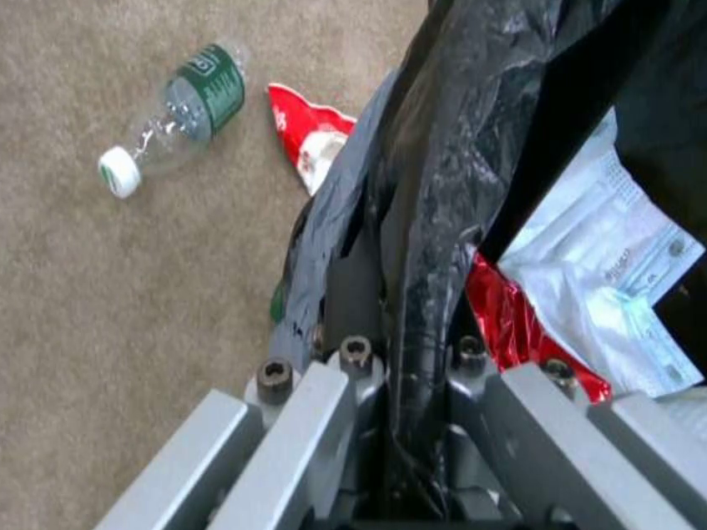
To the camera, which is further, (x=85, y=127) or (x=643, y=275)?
(x=85, y=127)

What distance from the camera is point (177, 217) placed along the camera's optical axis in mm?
406

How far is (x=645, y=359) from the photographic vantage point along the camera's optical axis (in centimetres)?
18.9

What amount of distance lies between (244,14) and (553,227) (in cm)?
45.3

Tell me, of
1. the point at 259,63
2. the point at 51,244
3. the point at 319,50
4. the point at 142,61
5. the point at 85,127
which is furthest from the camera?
the point at 319,50

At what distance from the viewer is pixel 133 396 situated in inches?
13.70

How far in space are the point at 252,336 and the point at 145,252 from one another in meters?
0.120

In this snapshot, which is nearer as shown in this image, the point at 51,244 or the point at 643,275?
the point at 643,275

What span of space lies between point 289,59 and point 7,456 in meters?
0.436

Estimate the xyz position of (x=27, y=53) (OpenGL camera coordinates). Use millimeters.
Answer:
(-295, 143, -357)

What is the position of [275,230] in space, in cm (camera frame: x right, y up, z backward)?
(-9.0, 3.1, -47.3)

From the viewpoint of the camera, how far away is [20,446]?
29.7 centimetres

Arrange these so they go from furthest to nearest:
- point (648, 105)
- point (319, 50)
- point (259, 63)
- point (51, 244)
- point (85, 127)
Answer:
point (319, 50) > point (259, 63) > point (85, 127) > point (51, 244) > point (648, 105)

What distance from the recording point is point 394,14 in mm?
722

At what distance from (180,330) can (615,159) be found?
1.172ft

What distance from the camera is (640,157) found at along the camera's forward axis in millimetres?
209

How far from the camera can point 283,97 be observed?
1.633ft

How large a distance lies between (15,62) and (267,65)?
26.1cm

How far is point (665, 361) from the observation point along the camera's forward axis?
0.188 metres

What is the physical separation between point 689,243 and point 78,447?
415mm

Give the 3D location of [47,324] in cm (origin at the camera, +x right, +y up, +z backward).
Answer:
(-24.7, -3.6, -32.3)

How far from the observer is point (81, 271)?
0.346 meters

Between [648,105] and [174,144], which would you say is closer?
[648,105]
